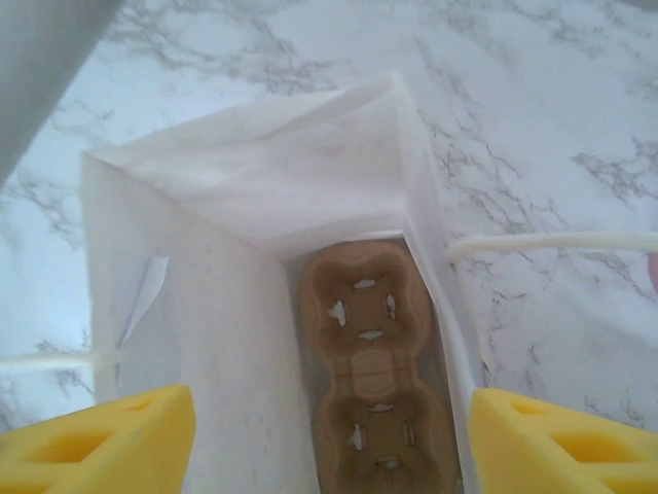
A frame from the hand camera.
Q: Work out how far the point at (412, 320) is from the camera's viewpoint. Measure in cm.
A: Roughly 32.7 centimeters.
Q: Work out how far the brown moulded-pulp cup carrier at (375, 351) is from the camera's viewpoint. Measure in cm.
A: Roughly 32.3 centimeters.
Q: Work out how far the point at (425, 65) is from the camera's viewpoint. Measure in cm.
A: Roughly 41.8 centimeters.
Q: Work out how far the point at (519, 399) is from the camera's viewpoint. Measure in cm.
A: Roughly 8.2 centimeters.
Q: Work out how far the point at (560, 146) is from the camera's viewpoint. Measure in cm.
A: Roughly 37.8 centimeters.
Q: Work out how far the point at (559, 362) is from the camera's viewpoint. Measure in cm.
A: Roughly 34.3 centimeters.
